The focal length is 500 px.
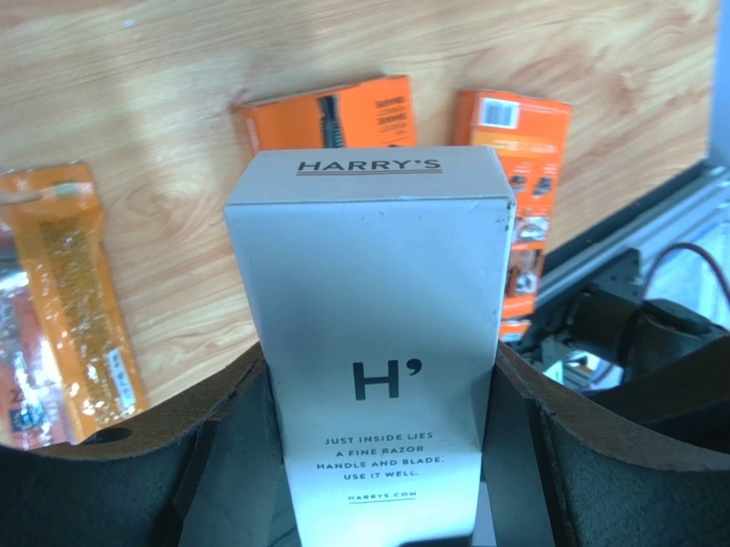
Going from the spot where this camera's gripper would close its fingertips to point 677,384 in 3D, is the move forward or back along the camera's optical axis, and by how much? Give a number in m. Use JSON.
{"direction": "forward", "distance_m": 0.019}

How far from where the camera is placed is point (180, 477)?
0.07m

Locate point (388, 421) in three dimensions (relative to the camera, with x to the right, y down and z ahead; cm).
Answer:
(0.6, 3.8, 12.5)

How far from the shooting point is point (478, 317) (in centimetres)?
10.8

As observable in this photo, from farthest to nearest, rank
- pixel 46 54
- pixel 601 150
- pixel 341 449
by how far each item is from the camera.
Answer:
1. pixel 601 150
2. pixel 46 54
3. pixel 341 449

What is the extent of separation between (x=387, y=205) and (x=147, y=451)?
56mm

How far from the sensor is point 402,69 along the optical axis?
320 millimetres

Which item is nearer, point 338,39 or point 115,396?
point 115,396

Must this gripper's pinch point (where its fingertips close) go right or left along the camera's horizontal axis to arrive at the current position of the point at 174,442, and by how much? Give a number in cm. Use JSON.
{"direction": "left", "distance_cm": 3.2}

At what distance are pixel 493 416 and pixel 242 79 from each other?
23.0 cm

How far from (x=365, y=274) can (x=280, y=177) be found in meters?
0.03

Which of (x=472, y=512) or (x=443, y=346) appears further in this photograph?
(x=472, y=512)

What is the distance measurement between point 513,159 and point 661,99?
23.5 cm

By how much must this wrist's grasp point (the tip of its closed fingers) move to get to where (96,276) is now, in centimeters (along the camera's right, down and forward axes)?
(-13.8, -1.9, 9.9)

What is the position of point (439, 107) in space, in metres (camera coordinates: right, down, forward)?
(0.053, -0.116, 0.343)

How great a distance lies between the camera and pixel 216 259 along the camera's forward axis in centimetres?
29.4

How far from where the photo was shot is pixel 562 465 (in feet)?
0.23

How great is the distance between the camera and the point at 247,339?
32.0 centimetres

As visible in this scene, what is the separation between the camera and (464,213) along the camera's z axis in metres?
0.09

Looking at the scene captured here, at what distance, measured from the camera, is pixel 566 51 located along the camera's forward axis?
390 millimetres

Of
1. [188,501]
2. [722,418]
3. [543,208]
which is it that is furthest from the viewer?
[543,208]

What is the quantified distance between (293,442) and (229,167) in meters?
0.20

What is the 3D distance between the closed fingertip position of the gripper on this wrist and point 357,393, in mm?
32

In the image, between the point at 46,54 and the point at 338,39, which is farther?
the point at 338,39

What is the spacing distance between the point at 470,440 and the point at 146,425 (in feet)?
0.28

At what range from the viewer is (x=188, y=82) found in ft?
0.85

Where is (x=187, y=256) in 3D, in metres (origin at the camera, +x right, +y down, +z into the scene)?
(-0.101, -0.010, 0.285)
